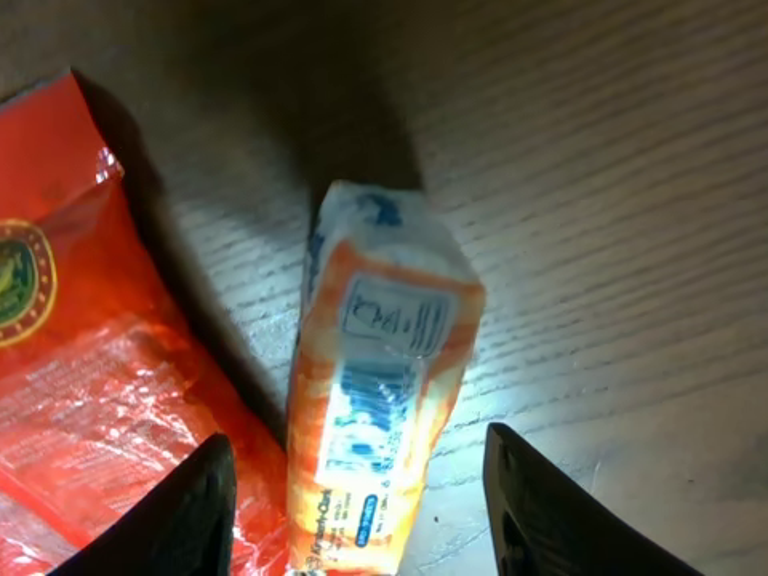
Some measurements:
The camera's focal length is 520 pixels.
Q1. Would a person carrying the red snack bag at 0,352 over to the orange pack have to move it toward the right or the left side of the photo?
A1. Right

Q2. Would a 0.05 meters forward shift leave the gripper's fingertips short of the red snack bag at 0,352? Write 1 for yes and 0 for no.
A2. 0

